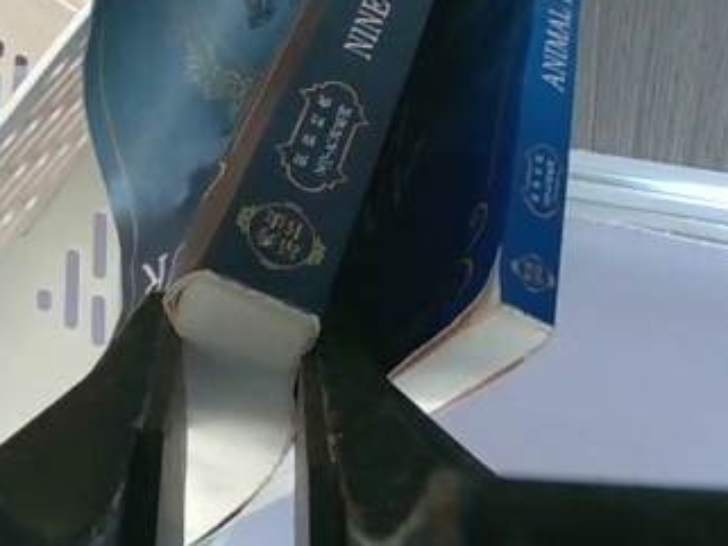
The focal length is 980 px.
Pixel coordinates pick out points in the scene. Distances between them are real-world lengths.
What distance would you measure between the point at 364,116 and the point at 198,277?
3.5 centimetres

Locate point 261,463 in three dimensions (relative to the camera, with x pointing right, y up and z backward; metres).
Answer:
(-0.014, -0.026, -0.135)

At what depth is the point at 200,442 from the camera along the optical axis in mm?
133

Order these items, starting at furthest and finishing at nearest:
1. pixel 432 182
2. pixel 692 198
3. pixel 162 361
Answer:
pixel 692 198 > pixel 432 182 > pixel 162 361

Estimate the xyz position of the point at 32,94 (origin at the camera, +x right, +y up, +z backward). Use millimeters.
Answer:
(-83, 45, -234)

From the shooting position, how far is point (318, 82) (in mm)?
134

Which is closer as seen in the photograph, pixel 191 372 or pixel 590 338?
pixel 191 372

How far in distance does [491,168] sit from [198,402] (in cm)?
5.1

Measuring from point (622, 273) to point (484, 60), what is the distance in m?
0.301

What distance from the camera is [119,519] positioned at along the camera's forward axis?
2.65 inches

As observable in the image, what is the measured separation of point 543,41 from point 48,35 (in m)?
0.275

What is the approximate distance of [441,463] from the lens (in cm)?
8.7

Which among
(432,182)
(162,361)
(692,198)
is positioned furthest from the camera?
(692,198)

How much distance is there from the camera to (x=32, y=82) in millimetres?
229

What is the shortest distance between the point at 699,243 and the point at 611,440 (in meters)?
0.100

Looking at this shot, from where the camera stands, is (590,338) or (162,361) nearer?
(162,361)

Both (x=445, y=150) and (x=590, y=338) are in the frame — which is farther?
(x=590, y=338)

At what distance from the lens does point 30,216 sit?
0.318m

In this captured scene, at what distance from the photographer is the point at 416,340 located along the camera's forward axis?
0.431 feet

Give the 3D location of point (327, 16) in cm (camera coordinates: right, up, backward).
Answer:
(-0.5, 3.7, -14.0)

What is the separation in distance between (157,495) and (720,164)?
12.59 inches

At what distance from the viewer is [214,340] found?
0.393 ft

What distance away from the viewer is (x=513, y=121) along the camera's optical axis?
139 millimetres
